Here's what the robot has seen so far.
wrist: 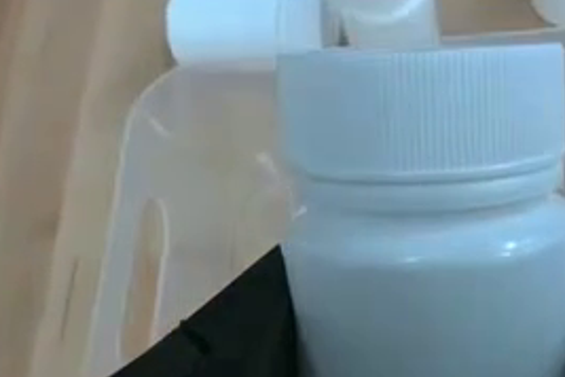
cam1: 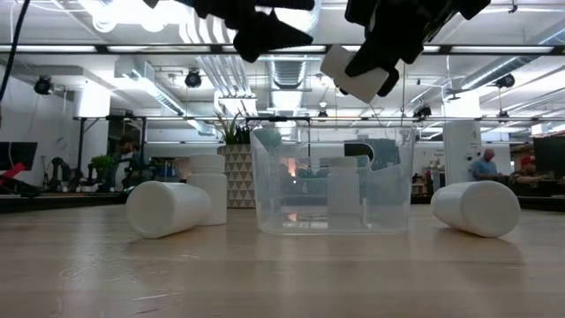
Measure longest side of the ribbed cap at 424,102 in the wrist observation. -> about 1.2 inches
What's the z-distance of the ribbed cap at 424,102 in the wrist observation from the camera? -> about 2.7 inches
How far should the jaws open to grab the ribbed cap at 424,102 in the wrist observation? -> about 0.5 inches
